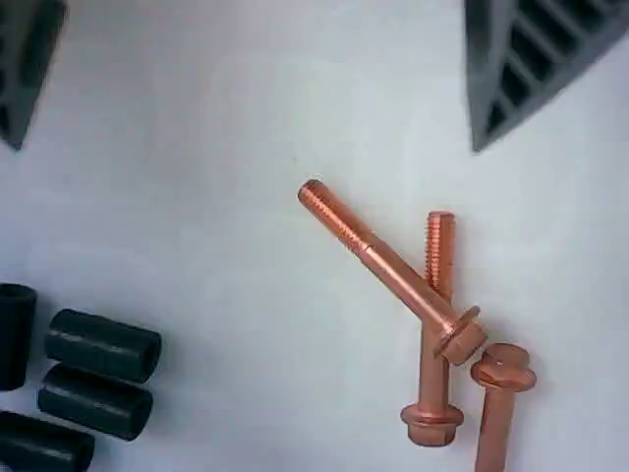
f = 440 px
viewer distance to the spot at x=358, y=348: 21.6 centimeters.
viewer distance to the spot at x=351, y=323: 21.7 centimeters.
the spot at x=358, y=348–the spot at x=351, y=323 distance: 1.3 centimeters.
